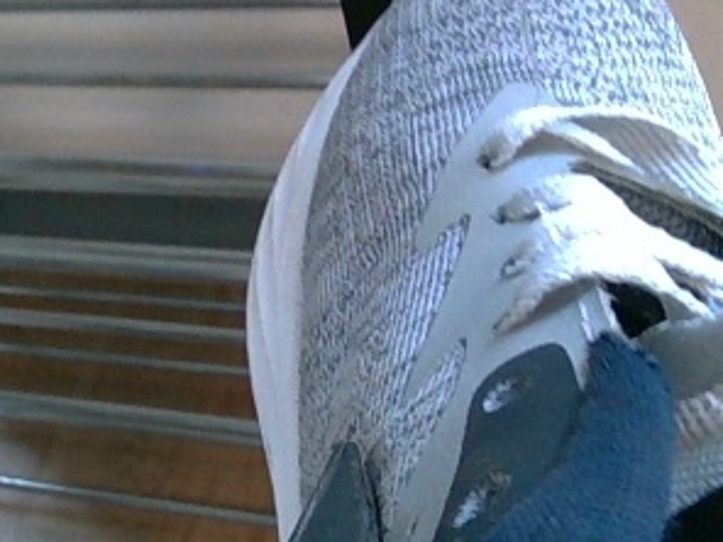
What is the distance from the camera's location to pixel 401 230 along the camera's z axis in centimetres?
12.6

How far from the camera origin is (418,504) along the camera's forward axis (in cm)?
8.2

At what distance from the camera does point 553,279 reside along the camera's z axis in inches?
3.57

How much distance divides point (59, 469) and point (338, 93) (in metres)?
0.80

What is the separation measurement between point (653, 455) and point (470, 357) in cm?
2.5

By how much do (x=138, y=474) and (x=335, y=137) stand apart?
77.0 centimetres

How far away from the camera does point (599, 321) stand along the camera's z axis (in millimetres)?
84

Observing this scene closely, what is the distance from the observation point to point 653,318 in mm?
95

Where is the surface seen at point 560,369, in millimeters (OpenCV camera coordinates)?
(16, 8, 80)

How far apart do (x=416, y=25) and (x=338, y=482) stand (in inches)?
3.76

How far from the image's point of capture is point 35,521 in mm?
889

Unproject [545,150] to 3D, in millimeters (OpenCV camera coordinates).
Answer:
(22, -15, 120)

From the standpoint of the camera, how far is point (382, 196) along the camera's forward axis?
0.444ft

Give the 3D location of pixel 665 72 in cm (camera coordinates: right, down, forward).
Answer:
(4.5, -2.9, 14.6)

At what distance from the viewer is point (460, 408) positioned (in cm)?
8.9

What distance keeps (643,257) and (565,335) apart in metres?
0.02

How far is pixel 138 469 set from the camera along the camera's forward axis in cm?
87.5
